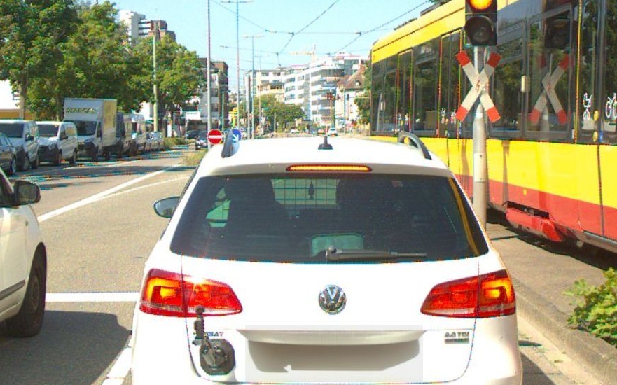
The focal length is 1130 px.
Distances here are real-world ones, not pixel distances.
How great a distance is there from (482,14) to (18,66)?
148 ft

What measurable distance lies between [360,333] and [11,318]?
4.25 metres

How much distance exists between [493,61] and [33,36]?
43.8m

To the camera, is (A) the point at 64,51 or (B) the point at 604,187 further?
(A) the point at 64,51

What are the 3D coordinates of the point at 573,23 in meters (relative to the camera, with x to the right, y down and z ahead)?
(2.84, -1.73, 12.01)

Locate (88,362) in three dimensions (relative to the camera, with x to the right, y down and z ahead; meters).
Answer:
(-1.42, 1.04, 7.39)

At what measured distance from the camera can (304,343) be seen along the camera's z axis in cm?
451

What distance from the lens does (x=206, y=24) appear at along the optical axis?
4858cm

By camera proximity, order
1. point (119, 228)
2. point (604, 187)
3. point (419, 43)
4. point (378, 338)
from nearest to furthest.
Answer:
point (378, 338), point (604, 187), point (119, 228), point (419, 43)

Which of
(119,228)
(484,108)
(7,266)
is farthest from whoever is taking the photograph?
(119,228)

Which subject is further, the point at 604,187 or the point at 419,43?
the point at 419,43

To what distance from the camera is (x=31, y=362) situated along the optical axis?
291 inches

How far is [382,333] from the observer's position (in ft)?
14.7

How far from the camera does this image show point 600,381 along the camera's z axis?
705 cm

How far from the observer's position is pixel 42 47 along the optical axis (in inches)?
2158

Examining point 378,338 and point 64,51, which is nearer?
point 378,338

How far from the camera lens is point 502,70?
13.9 metres

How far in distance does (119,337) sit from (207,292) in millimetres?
3699

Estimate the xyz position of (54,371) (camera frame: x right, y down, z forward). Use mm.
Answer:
(-1583, 1059, 7121)

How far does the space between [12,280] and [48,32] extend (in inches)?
1948

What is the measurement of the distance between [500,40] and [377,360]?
9077mm

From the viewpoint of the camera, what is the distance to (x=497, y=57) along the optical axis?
44.0 ft

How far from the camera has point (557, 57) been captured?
44.5 ft
